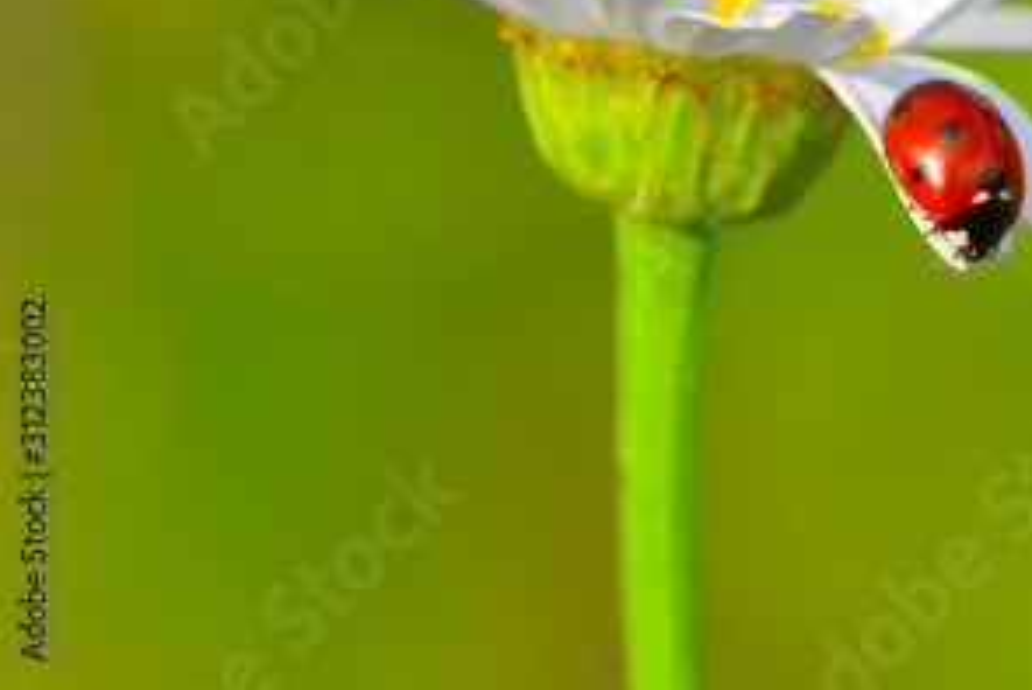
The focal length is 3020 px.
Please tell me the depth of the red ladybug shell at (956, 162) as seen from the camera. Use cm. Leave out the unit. 11.4
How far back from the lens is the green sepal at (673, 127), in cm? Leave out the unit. 11.6
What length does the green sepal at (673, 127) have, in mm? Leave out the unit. 12
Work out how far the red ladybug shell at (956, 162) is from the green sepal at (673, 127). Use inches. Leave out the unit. 0.4
